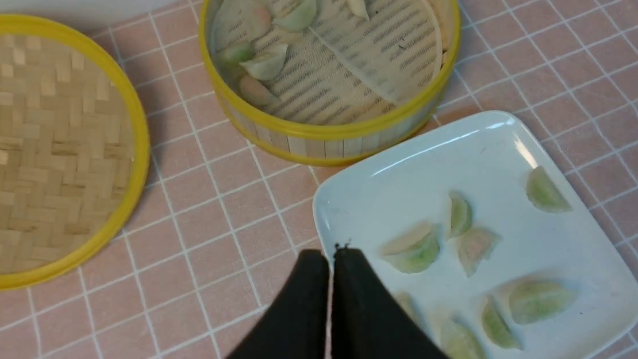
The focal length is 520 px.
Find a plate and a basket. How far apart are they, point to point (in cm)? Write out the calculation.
Plate: at (475, 156), depth ≈ 52.2 cm
Basket: at (312, 141), depth ≈ 47.7 cm
Offset in the image plane ≈ 16.4 cm
Depth offset = 52.2 - 47.7 = 4.5 cm
Distance = sqrt(offset in the image plane^2 + depth offset^2) = sqrt(16.4^2 + 4.5^2) = 17.0 cm
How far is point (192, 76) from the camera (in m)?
0.57
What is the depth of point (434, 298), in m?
0.47
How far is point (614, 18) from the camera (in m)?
0.60
